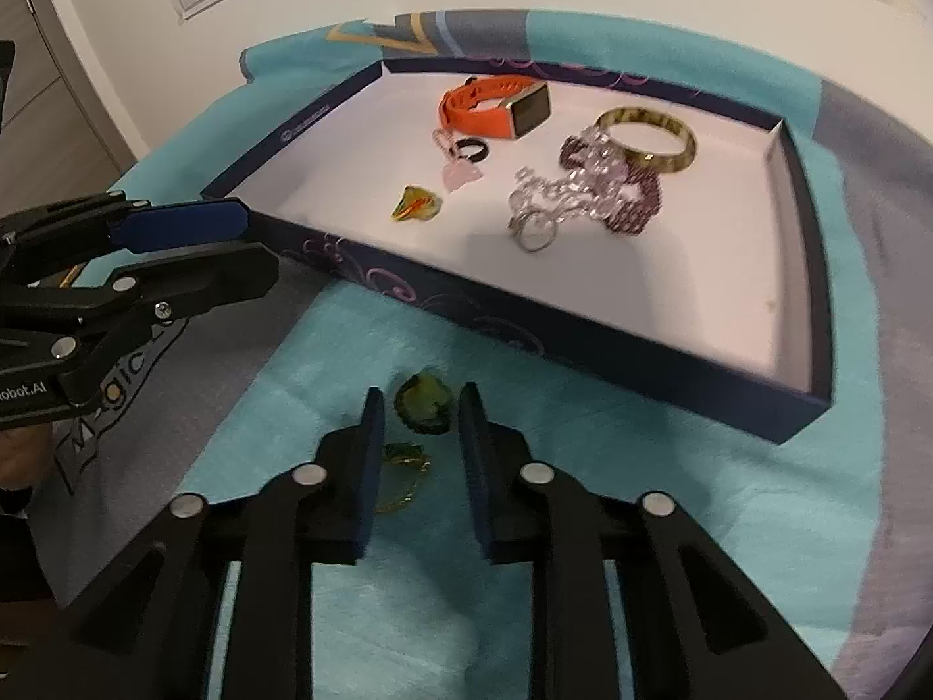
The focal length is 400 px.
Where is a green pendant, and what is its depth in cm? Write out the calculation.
Pixel: (425, 402)
Edge pixels: (419, 434), (427, 371)
Size in the image = sqrt((427 - 419)^2 + (434 - 371)^2) = 64 px
Actual size ≈ 2.1 cm
Depth = focal length * actual size / size in the image = 400 * 2.1 / 64 = 13.1 cm
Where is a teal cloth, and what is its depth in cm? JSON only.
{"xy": [612, 469], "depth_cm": 10.3}
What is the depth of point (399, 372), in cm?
14.3
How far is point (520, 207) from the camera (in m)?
0.176
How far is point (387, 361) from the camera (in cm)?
14.7
